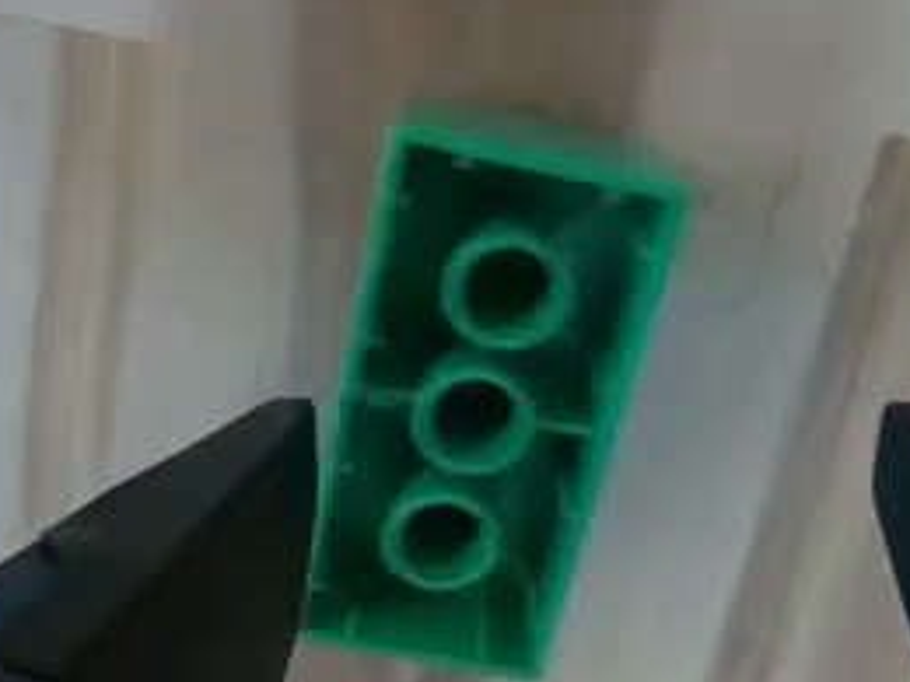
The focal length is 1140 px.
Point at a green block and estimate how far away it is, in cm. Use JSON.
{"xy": [526, 215], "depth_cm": 12.3}
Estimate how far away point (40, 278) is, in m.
0.142
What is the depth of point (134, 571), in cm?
6.9
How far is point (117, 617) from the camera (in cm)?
6.4
